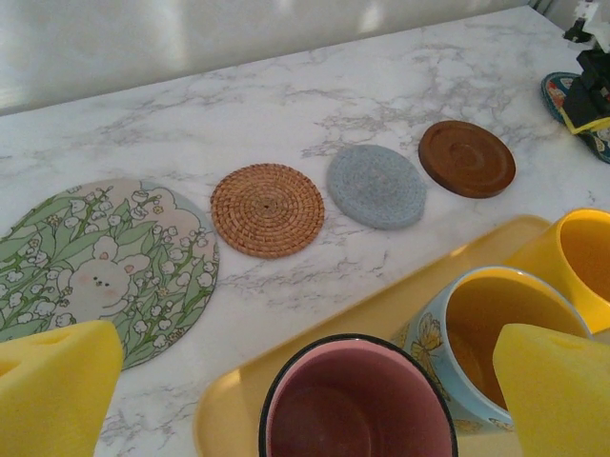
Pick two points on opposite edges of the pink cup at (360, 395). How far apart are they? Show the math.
Real span ≈ 8.0 cm
Edges: (267, 395), (440, 395)
Span in pixels = 440 − 267 = 173 px
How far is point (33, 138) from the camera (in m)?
0.371
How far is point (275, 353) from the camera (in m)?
0.282
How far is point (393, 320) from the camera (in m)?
0.309
